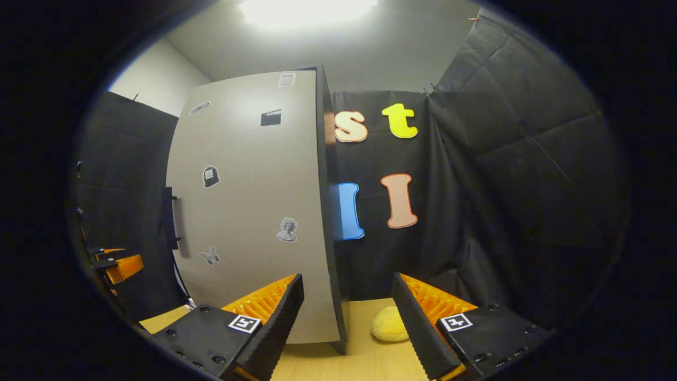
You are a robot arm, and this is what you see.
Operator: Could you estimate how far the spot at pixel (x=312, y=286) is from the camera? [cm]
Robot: It's roughly 31.5 centimetres from the lens.
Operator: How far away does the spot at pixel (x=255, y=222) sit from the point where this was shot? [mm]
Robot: I'd estimate 315 millimetres.
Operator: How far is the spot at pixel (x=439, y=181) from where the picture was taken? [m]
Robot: Roughly 0.880 metres from the viewpoint.
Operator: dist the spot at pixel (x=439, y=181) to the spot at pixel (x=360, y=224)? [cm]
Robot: approx 50.8 centimetres
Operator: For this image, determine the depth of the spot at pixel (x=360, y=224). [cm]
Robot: It's 82.4 centimetres away.
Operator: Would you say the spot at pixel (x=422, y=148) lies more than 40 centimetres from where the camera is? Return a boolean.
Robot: True
